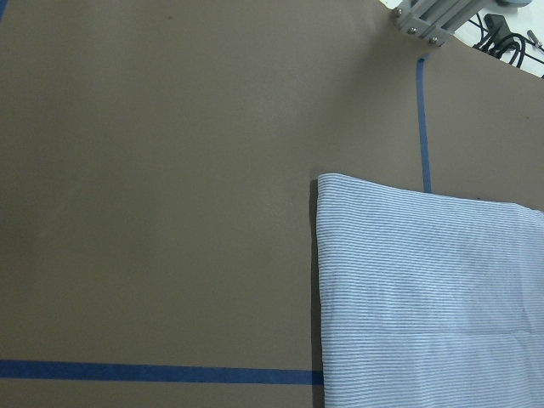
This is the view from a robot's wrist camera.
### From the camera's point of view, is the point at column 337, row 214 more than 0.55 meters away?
nope

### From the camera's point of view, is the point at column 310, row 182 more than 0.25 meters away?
yep

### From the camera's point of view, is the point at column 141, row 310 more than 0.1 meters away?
yep

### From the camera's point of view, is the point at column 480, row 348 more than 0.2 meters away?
yep

